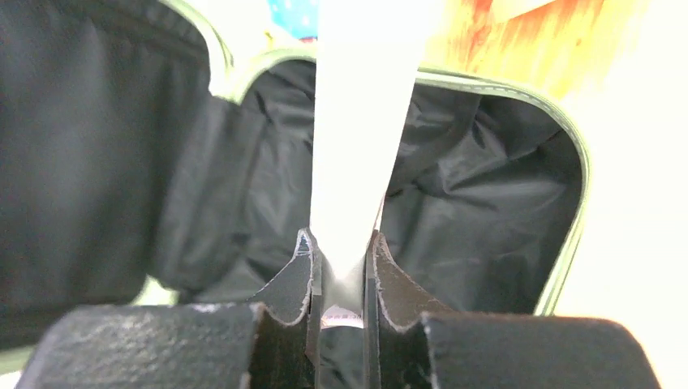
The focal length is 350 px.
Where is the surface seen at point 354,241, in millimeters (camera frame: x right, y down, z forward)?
(2, 15, 118)

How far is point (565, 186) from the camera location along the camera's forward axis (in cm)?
30.7

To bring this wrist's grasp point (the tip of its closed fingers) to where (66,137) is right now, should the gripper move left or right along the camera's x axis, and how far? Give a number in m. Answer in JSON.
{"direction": "left", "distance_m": 0.267}

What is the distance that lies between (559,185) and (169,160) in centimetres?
41.6

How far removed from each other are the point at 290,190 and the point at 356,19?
0.400 m

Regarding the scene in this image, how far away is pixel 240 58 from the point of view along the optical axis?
418 millimetres

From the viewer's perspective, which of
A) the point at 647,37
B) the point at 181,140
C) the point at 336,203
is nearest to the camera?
the point at 336,203

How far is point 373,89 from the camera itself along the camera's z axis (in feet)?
0.306

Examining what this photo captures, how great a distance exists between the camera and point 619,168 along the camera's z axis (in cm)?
33.0

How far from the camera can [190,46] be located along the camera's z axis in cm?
39.6

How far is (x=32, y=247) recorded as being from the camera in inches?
13.06

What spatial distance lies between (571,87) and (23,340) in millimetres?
601

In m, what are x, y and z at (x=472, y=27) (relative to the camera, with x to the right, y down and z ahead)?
(0.144, -0.201, 0.409)

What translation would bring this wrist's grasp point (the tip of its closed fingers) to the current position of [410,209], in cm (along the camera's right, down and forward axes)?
(6.9, -0.4, 24.5)

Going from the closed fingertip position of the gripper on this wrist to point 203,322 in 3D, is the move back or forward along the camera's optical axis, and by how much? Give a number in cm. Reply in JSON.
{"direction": "back", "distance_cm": 11.6}

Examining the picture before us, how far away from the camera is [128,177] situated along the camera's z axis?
383 millimetres

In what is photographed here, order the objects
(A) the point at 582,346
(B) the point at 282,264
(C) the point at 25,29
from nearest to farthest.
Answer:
(A) the point at 582,346, (C) the point at 25,29, (B) the point at 282,264

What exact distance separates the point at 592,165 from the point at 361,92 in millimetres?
228

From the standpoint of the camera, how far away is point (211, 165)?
43.0 cm

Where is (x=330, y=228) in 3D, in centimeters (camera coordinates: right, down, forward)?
(-0.7, 1.0, 11.6)

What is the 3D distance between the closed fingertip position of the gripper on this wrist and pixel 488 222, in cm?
24.9

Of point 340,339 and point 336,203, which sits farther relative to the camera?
point 340,339

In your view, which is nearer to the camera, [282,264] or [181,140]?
[181,140]

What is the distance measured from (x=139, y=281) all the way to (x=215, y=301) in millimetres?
94

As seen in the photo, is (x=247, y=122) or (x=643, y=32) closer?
(x=643, y=32)

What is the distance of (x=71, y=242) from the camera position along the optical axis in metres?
0.358

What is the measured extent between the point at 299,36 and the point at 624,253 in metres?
0.473
